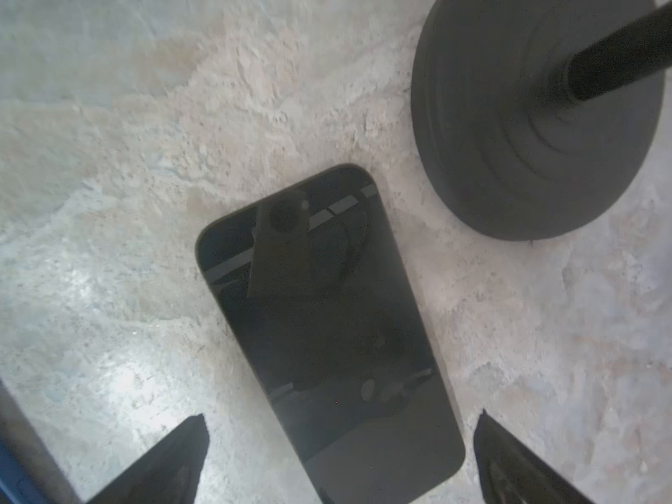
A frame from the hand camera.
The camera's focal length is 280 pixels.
> Give me the range from the camera to pixel [127, 374].
10.5 centimeters
> Say the depth of pixel [302, 482].
12.2 centimeters
> What is the distance between the camera and pixel [225, 240]?
10.5 centimeters
> From the camera's point of view, which is nearer: pixel [521, 386] or pixel [277, 439]?
Pixel [277, 439]
> What depth would a depth sensor at the camera report for pixel [270, 363]?
11.1 centimeters
> What's the distance to pixel [355, 321] from the camera position?
11.3 centimeters
> Any idea how far pixel [225, 240] is from pixel [521, 386]?
15.5 centimeters
